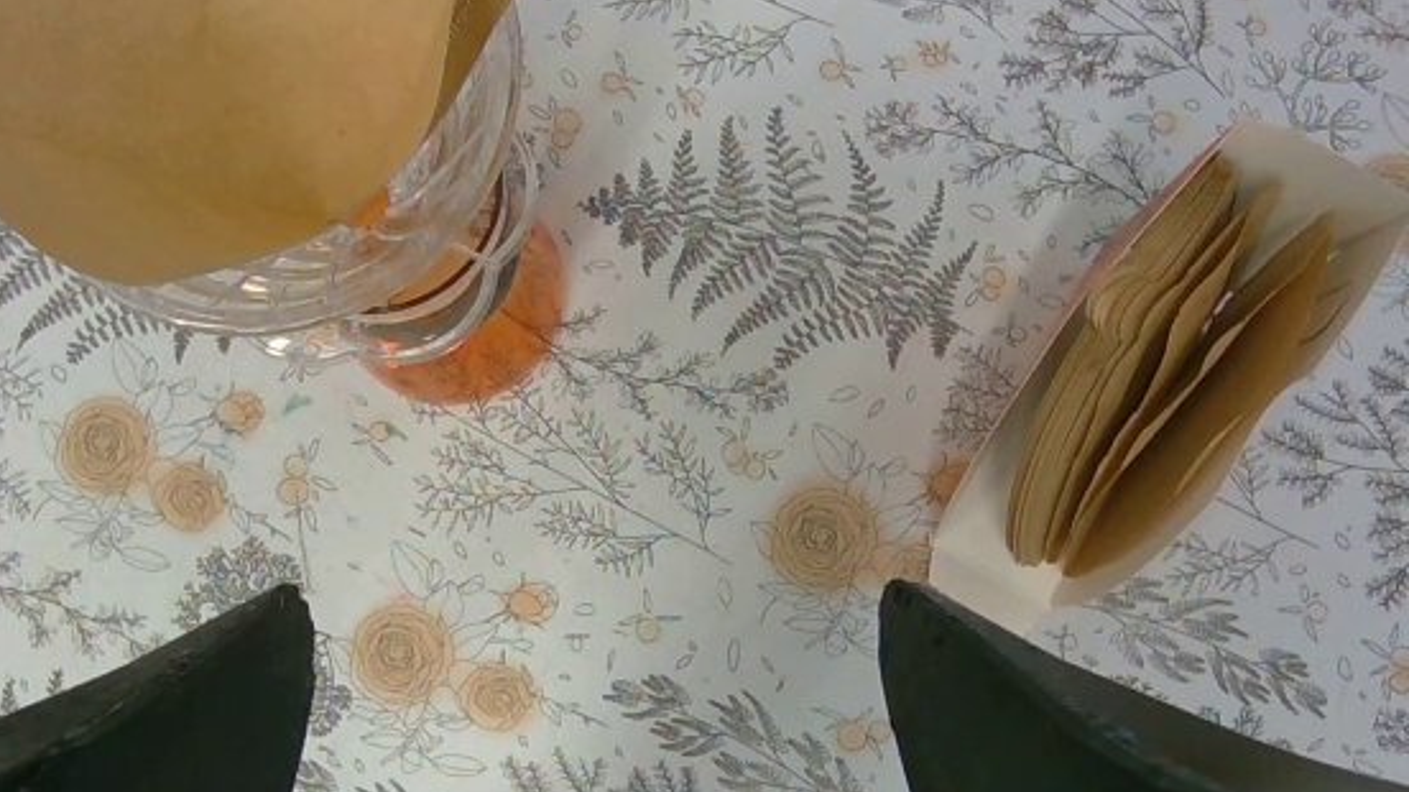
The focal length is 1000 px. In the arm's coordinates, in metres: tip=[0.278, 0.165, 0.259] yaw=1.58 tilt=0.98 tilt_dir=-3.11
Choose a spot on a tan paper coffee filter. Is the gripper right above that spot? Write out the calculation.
Tan paper coffee filter: at (174, 60)
Going straight down, the gripper lands at: (621, 597)
Offset right in the picture ~ -0.068 m
Offset up in the picture ~ 0.091 m
Picture right, in the arm's axes = (cos(yaw), sin(yaw)) = (cos(1.58), sin(1.58)) = (-0.009, 1.000)
Picture up, in the arm's axes = (-sin(yaw), cos(yaw)) = (-1.000, -0.009)
Move = offset right * picture right + offset up * picture up = -0.068 * (-0.009, 1.000) + 0.091 * (-1.000, -0.009) = (-0.090, -0.069) m
Target = tip + move = (0.278, 0.165) + (-0.090, -0.069) = (0.188, 0.096) m
Distance to move = sqrt((-0.090)**2 + (-0.069)**2) = 0.113 m
Lined up (within 0.02 m)? 0.113 >= 0.02, so no
